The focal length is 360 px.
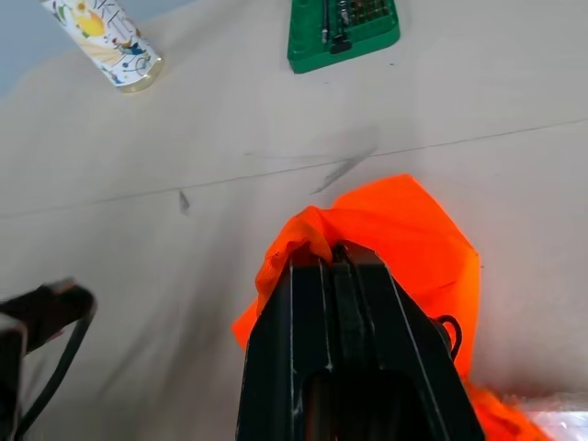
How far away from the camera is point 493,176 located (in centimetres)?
21.2

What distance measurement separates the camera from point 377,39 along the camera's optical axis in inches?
11.72

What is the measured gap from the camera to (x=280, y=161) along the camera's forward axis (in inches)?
11.30

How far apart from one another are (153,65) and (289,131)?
0.23m

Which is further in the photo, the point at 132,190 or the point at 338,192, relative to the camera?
the point at 132,190

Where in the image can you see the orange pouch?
[404, 230]

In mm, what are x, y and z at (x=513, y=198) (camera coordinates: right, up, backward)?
(125, 12, -201)

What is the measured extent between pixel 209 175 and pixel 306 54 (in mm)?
138

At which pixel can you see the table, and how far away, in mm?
(184,275), 262 mm

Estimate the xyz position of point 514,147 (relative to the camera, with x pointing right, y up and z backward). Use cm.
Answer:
(13.6, 4.4, -21.8)

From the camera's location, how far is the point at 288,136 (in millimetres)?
300

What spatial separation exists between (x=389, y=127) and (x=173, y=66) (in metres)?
0.31

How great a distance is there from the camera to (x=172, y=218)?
0.30 meters

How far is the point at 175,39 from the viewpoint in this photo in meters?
0.48

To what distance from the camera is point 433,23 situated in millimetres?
309

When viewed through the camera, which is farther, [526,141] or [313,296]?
[526,141]

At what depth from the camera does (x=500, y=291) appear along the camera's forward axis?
0.583ft

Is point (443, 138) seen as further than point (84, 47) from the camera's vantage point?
No

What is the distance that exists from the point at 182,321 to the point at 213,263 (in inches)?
1.73
